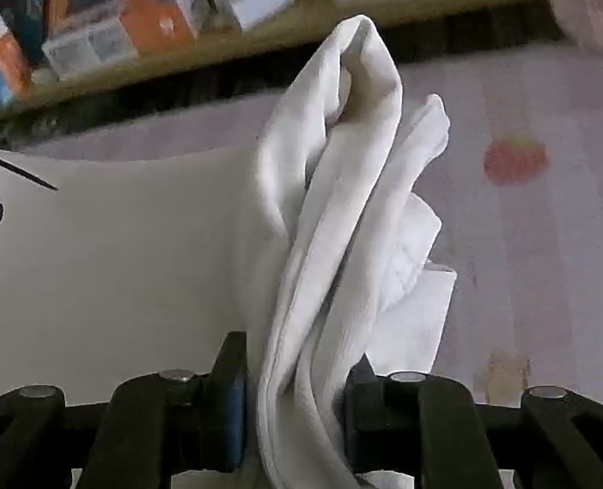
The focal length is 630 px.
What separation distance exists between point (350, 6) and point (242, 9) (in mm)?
83

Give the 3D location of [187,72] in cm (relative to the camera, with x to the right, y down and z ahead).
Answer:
(-9.9, -15.0, 54.1)

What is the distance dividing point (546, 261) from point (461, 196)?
67mm

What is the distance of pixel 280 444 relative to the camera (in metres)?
0.111

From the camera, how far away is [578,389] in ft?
0.801

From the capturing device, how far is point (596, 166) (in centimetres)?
31.7

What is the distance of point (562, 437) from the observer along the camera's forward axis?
7.5 cm

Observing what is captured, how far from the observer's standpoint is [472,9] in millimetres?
452

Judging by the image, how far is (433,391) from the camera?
0.307ft

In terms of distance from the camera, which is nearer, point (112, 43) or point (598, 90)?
point (598, 90)

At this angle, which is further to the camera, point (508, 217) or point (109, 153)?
point (109, 153)

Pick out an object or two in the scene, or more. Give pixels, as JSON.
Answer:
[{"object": "garment", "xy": [351, 183]}, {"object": "flat printed panel", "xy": [102, 251]}]

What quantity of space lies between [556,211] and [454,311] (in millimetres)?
76

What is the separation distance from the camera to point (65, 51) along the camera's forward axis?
20.43 inches

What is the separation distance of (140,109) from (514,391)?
41.7 centimetres

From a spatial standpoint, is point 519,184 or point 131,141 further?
point 131,141

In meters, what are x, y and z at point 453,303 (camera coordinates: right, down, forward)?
(0.071, 0.028, 0.297)

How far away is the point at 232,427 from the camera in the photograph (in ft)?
0.318
